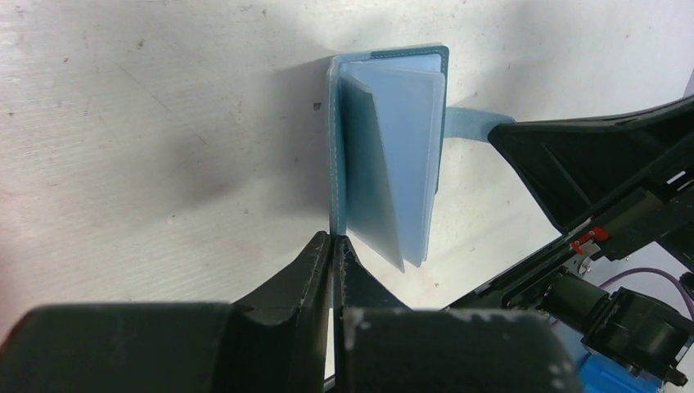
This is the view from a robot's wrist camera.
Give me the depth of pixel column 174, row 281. approximately 18.8 centimeters
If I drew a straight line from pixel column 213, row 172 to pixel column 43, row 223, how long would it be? approximately 7.1 centimeters
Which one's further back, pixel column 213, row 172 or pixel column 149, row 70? pixel column 213, row 172
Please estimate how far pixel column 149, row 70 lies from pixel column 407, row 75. approximately 10.6 centimeters
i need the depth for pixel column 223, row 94 approximately 16.5 centimeters
